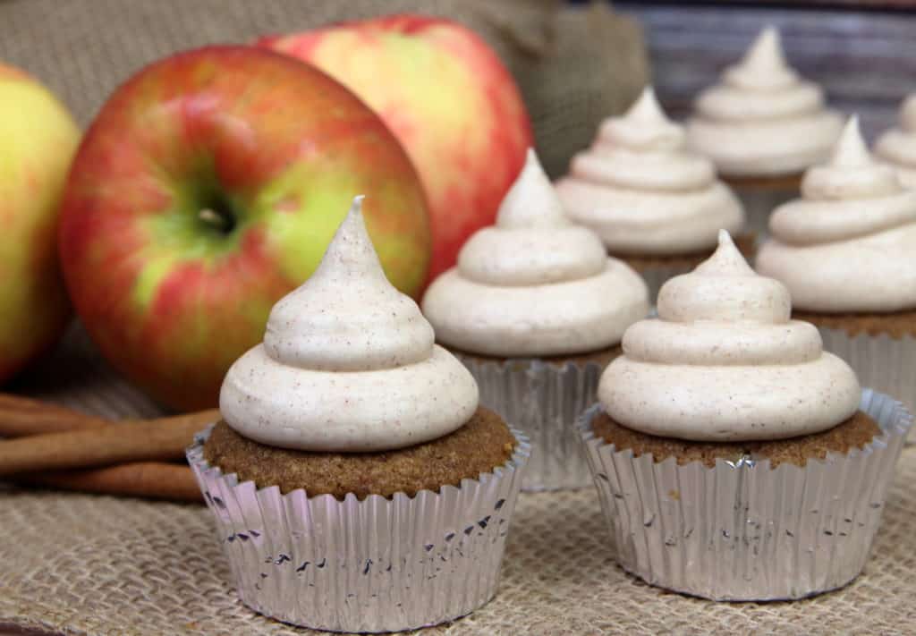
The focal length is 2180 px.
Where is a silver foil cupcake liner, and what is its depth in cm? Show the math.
Pixel: (363, 547)
Opposite edges: (223, 545), (503, 547)
Size in the image = √((503 − 223)² + (547 − 545)²) = 280 px
Physical size ≈ 5.4 cm
Distance from the camera = focal length × physical size ÷ size in the image = 2180 × 5.4 ÷ 280 = 42.0 cm
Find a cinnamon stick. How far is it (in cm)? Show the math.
Pixel: (124, 480)
Opposite edges: (12, 479), (196, 484)
Size in the image = √((196 − 12)² + (484 − 479)²) = 184 px
Physical size ≈ 4.1 cm
Distance from the camera = focal length × physical size ÷ size in the image = 2180 × 4.1 ÷ 184 = 48.6 cm
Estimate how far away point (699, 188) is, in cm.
57.6
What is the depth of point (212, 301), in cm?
50.2
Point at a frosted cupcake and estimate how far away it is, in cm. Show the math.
Pixel: (538, 322)
Opposite edges: (530, 151), (555, 487)
Size in the image = √((555 − 530)² + (487 − 151)²) = 337 px
Physical size ≈ 7.7 cm
Distance from the camera = focal length × physical size ÷ size in the image = 2180 × 7.7 ÷ 337 = 49.8 cm
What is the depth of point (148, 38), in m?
0.665
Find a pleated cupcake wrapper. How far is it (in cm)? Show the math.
Pixel: (747, 515)
Opposite edges: (609, 523), (884, 501)
Size in the image = √((884 − 609)² + (523 − 501)²) = 276 px
Physical size ≈ 5.5 cm
Distance from the camera = focal length × physical size ÷ size in the image = 2180 × 5.5 ÷ 276 = 43.4 cm
